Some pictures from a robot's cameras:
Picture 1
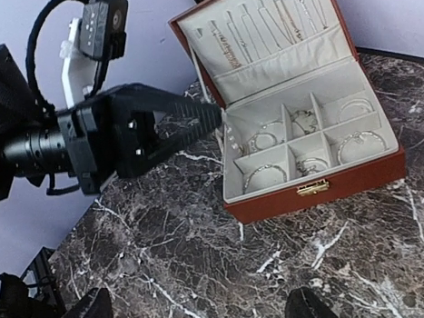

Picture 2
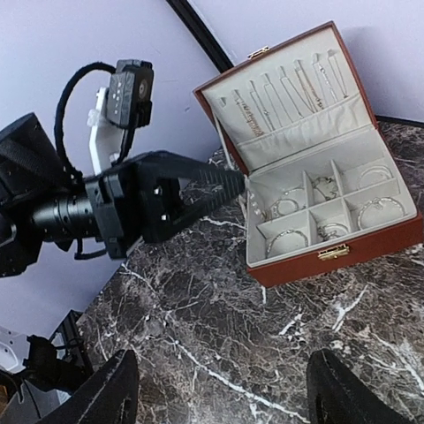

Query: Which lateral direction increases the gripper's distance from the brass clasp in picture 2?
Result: left
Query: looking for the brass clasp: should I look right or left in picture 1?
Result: right
